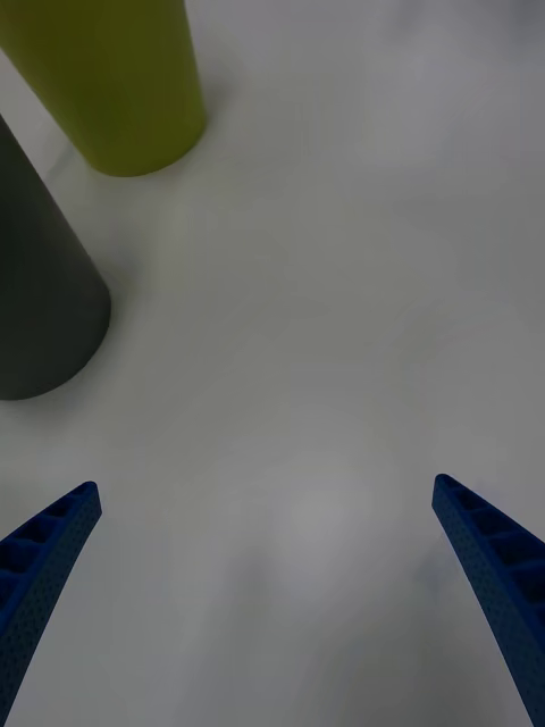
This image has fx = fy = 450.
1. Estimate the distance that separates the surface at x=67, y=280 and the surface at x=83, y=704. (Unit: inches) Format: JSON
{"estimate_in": 11.6}
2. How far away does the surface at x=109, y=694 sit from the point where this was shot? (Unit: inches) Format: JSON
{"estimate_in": 11.3}
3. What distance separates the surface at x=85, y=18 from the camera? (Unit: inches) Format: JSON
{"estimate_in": 13.7}
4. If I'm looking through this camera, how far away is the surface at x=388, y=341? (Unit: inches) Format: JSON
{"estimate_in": 14.4}
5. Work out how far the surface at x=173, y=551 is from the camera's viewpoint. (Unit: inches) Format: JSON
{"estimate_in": 12.6}
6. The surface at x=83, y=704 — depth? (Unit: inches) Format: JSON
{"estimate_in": 11.3}
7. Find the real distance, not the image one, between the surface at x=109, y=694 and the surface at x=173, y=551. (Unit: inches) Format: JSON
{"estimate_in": 3.7}
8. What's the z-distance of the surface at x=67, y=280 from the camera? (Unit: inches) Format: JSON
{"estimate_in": 13.5}
